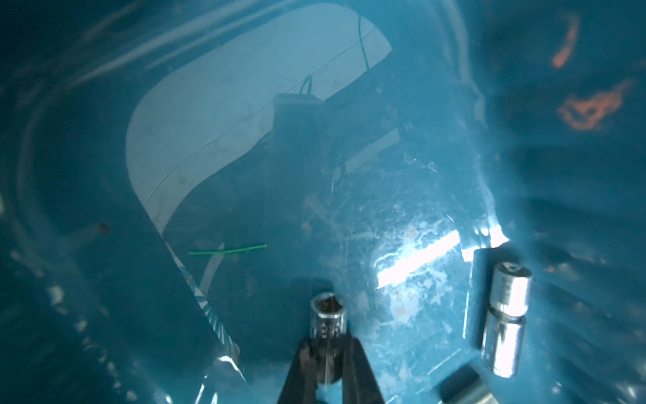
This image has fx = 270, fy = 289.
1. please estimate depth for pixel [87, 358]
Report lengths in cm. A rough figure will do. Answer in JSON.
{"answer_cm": 9}
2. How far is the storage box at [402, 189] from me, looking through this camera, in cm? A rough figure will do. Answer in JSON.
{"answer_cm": 9}
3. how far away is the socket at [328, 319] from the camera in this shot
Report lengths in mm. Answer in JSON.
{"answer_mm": 83}
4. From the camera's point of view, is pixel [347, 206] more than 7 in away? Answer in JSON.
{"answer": false}
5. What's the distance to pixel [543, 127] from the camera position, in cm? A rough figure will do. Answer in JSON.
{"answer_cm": 7}
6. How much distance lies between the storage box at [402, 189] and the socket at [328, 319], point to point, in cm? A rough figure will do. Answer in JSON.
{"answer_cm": 4}
